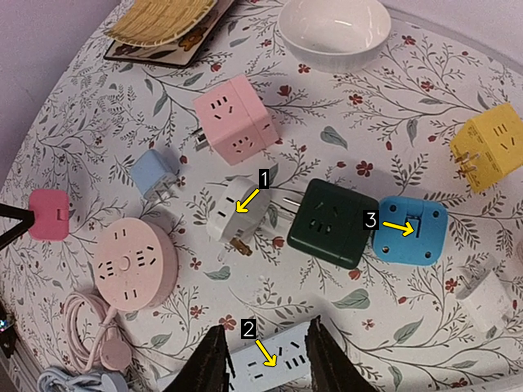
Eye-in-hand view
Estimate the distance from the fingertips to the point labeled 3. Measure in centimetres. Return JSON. {"value_cm": 17.3}
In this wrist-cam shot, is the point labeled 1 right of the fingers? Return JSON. {"value": false}
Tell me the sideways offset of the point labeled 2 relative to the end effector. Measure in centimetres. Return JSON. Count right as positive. {"right_cm": 0.8}
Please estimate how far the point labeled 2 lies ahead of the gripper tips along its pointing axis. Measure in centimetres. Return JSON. {"value_cm": 6.3}
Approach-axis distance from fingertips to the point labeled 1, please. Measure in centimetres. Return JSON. {"value_cm": 12.7}
